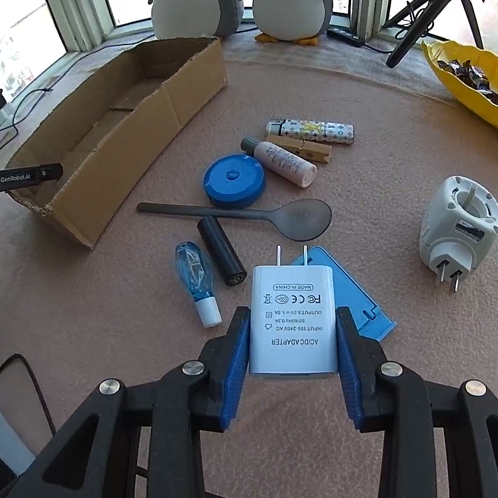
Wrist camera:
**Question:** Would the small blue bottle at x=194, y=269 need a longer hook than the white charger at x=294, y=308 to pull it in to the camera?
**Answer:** yes

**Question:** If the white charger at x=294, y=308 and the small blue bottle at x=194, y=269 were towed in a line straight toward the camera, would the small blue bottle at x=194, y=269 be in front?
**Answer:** no

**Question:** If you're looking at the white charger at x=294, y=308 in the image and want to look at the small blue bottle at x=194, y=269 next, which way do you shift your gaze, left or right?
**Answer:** left

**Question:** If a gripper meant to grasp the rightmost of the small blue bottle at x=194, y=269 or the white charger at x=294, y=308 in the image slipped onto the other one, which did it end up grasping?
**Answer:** the small blue bottle

